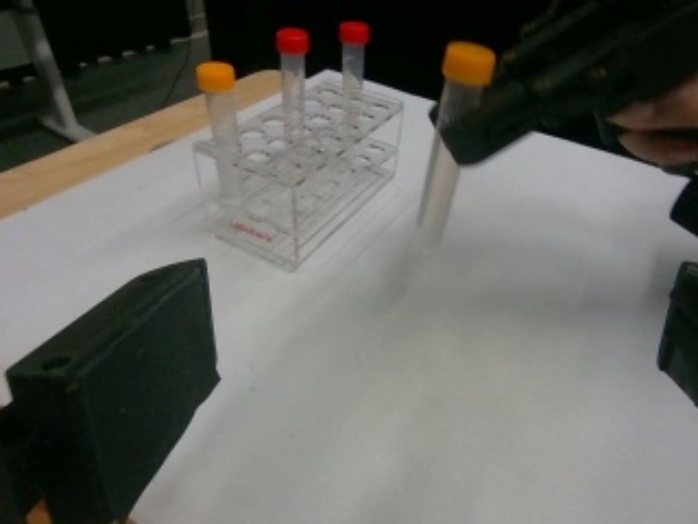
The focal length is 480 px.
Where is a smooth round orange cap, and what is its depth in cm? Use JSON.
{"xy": [467, 68], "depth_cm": 19.8}
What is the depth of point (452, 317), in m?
0.313
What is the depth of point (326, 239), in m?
0.362
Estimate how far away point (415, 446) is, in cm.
24.2
